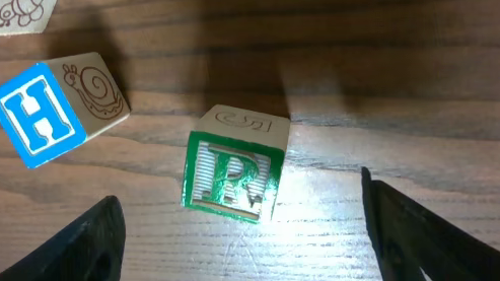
For it to be horizontally centred in the picture, the blue block at <29, 104> would have to travel to the right.
The gripper lines up with the wooden cube at <59, 103> by moving to the left.
